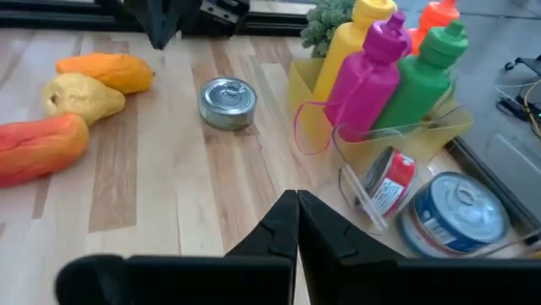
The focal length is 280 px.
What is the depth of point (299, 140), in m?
0.422
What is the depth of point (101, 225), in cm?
28.9
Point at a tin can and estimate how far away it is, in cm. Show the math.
Position in the image: (455, 214)
Edges: (405, 234), (494, 196)
Size in the image = √((494 − 405)² + (234 − 196)²) = 97 px
Physical size ≈ 10.7 cm
Distance = focal length × physical size ÷ size in the image = 280 × 10.7 ÷ 97 = 30.9 cm
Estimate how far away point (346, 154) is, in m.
0.363
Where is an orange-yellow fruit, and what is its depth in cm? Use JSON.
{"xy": [121, 70], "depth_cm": 38.1}
